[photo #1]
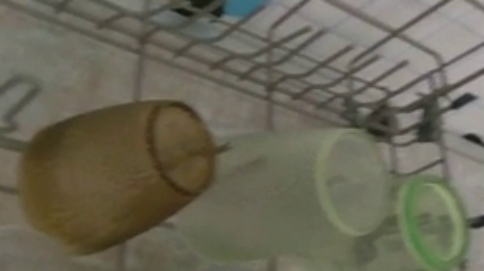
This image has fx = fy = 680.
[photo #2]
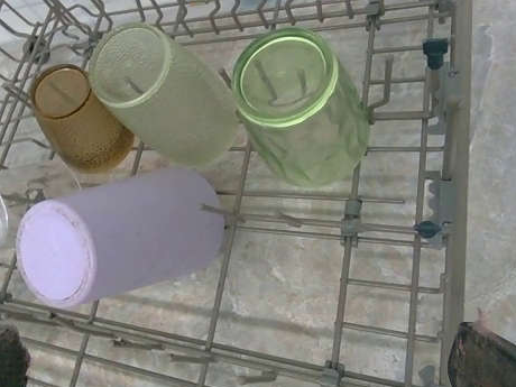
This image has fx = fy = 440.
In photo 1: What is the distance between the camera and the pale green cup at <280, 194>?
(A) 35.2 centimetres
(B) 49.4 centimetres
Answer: A
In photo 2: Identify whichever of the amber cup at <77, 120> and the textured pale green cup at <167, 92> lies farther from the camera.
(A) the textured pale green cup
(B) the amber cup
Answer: B
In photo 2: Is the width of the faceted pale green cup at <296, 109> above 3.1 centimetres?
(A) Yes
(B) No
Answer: A
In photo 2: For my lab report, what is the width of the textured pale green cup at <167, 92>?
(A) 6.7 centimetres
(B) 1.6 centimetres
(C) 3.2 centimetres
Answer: A
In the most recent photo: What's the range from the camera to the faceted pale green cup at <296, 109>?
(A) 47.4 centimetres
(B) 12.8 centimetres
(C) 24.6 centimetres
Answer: C
